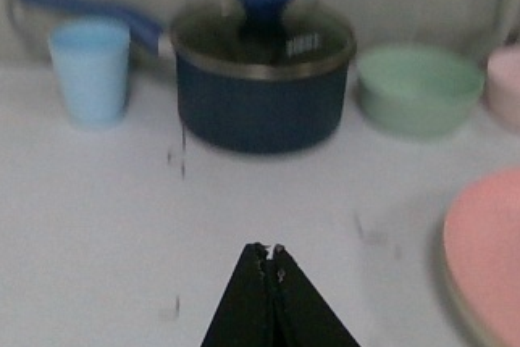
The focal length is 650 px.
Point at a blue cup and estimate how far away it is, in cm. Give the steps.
Pixel: (88, 47)
Endpoints: (89, 18), (89, 126)
Apparent size = 126 - 18 = 108 px
True size ≈ 10.6 cm
Depth = focal length * true size / apparent size = 650 * 10.6 / 108 = 63.8 cm
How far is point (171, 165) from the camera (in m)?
0.572
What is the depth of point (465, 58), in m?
0.702
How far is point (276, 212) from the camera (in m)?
0.518
